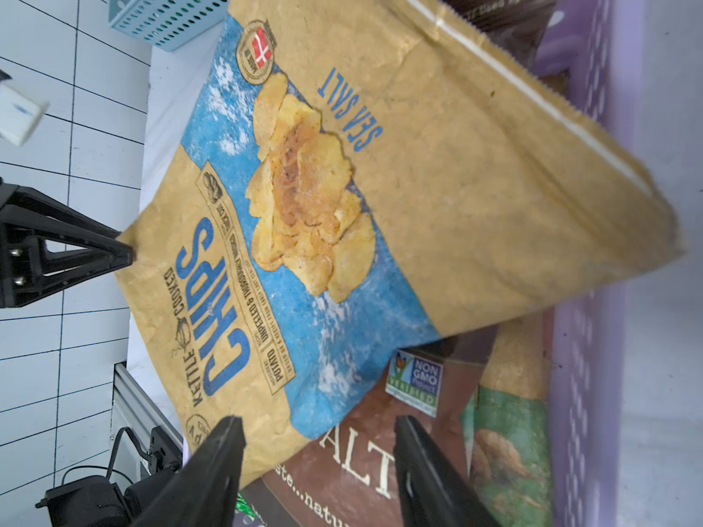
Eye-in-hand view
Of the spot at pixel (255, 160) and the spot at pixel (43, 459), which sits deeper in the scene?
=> spot at pixel (43, 459)
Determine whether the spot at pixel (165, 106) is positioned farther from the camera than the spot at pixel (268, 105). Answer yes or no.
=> yes
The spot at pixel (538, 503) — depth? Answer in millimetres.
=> 139
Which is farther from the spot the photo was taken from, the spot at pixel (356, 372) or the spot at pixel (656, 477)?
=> spot at pixel (656, 477)
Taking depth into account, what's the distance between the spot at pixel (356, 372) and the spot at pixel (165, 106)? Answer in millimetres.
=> 519
